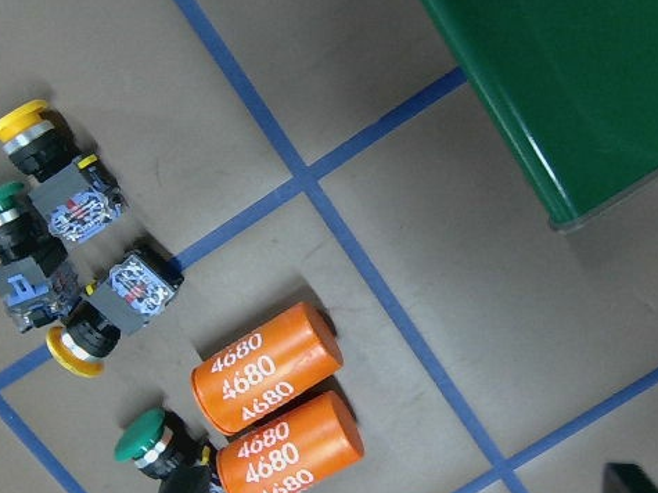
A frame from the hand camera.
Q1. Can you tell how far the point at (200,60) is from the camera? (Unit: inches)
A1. 14.5 in

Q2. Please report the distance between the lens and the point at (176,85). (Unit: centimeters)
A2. 37.1 cm

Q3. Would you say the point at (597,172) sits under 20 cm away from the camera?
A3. nope

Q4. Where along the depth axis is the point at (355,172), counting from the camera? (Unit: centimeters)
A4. 38.5 cm

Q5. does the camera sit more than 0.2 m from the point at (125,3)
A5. yep

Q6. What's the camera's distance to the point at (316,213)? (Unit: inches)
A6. 15.4 in

